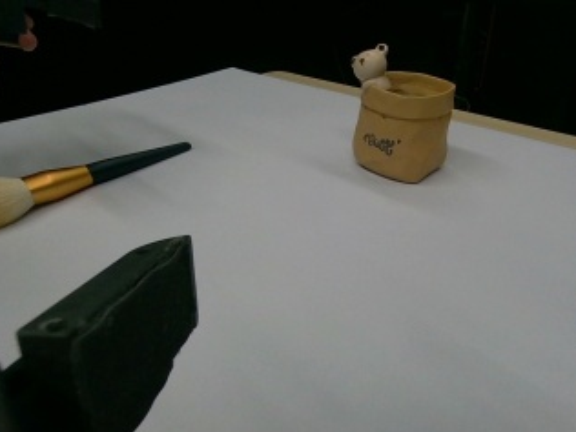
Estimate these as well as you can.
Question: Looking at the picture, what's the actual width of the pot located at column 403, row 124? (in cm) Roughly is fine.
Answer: roughly 8 centimeters

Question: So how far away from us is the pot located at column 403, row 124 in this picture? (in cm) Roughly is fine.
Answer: roughly 32 centimeters

